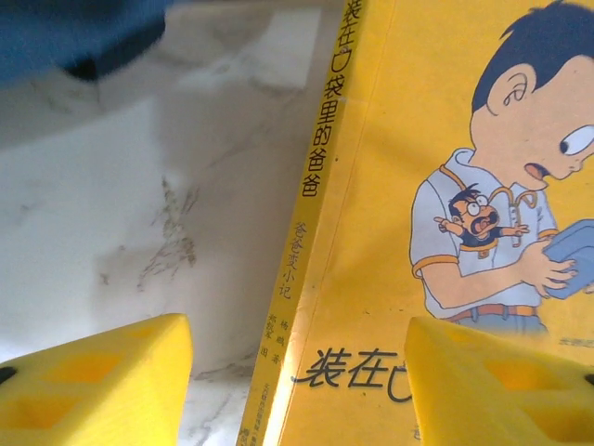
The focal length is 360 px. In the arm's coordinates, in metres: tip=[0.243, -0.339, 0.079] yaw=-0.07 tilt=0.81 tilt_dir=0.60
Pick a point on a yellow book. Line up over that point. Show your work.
Yellow book: at (444, 204)
Going straight down, the gripper lands at: (197, 289)
Gap right in the image ≈ 0.049 m
Gap up in the image ≈ 0.034 m
Image right, in the arm's axes = (cos(yaw), sin(yaw)) = (cos(-0.07), sin(-0.07)) = (0.998, -0.070)
Image up, in the arm's axes = (-sin(yaw), cos(yaw)) = (0.070, 0.998)
Move = gap right × image right + gap up × image up = 0.049 × (0.998, -0.070) + 0.034 × (0.070, 0.998) = (0.051, 0.031) m
Goal = tip + move = (0.243, -0.339) + (0.051, 0.031) = (0.294, -0.308) m
Distance to move = √(0.051² + 0.031²) = 0.060 m
Lined up before the move (within 0.02 m)? 0.060 ≥ 0.02, so no
